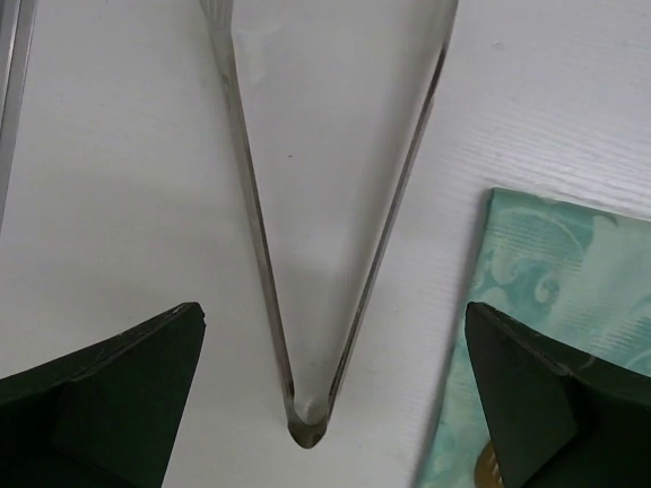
Advance the TCP 0.071 m along its approach direction: would it remain short of the green placemat located at (599, 275)? -> Nope
Give me the side offset to the green placemat located at (599, 275), measured from the fingertips. -> 0.132 m to the right
